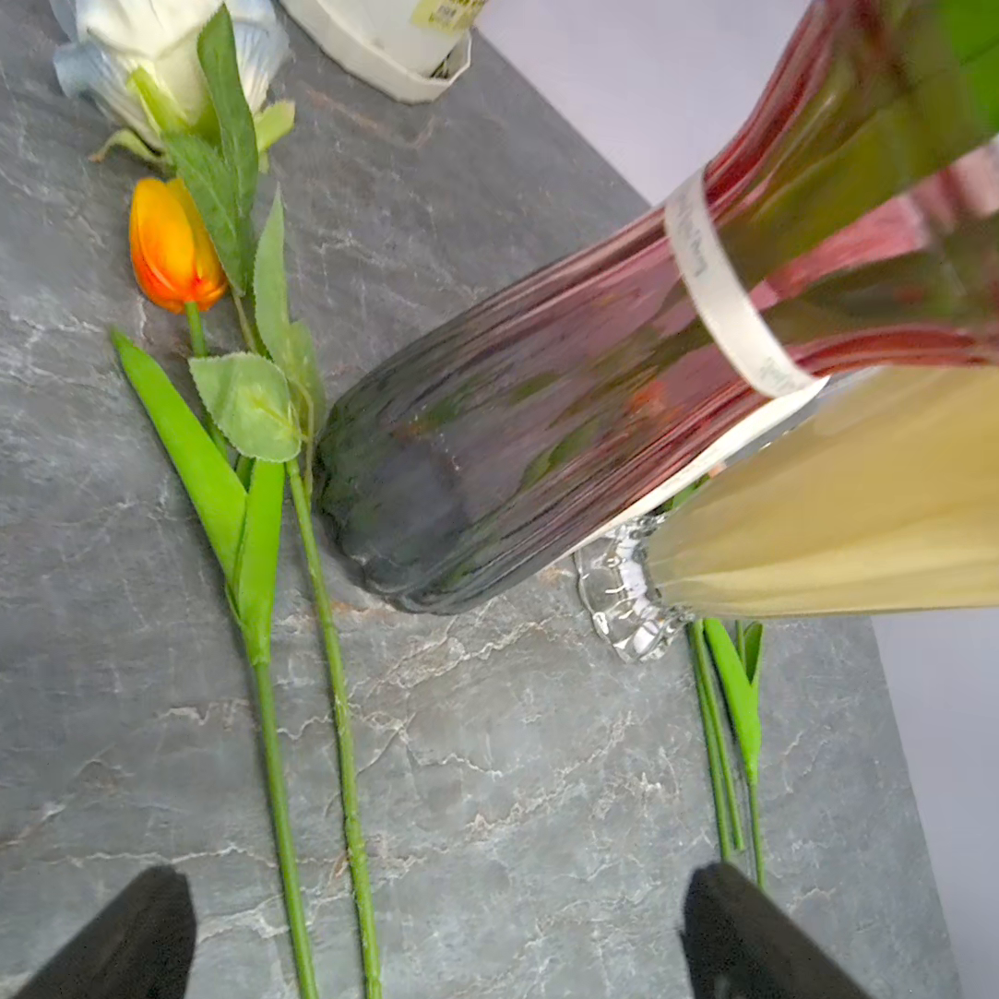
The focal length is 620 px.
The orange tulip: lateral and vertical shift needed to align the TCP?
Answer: Left 8.9cm and up 7.1cm.
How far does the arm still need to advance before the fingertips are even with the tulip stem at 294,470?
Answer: About 16.7cm.
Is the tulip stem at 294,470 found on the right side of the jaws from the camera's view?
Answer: No.
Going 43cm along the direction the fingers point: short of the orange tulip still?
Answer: No.
